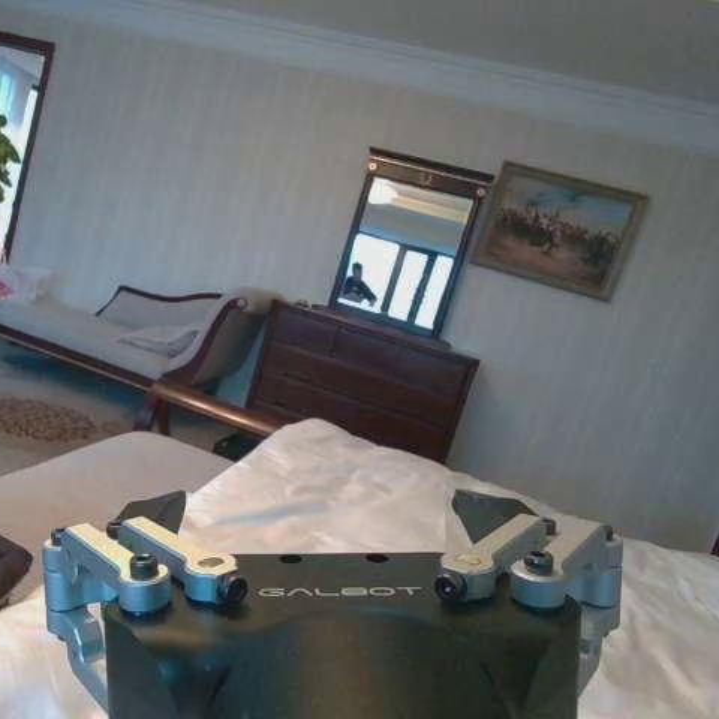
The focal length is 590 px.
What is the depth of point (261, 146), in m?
4.859
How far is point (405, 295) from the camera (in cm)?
472.7
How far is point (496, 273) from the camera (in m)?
4.621
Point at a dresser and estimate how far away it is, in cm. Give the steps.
Position in the image: (393, 385)
Edges: (262, 352), (462, 406)
Span in the image = sqrt((462 - 262)^2 + (406 - 352)^2) = 207 px
True span ≈ 148.9 cm
Depth = focal length * true span / span in the image = 590 * 148.9 / 207 = 424.4 cm
